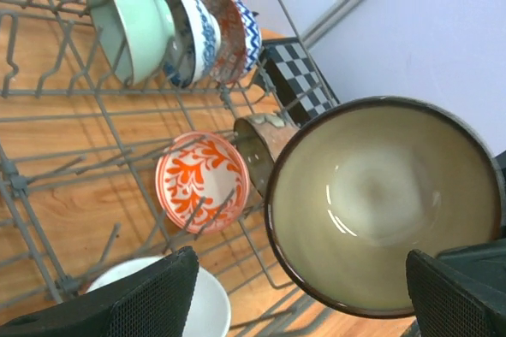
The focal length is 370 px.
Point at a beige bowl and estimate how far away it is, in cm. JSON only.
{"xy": [387, 187], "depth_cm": 18.6}
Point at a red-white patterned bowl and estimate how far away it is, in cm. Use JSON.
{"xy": [200, 166], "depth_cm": 44.6}
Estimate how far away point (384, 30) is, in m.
0.803
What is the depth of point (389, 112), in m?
0.167
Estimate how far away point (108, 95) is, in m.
0.452
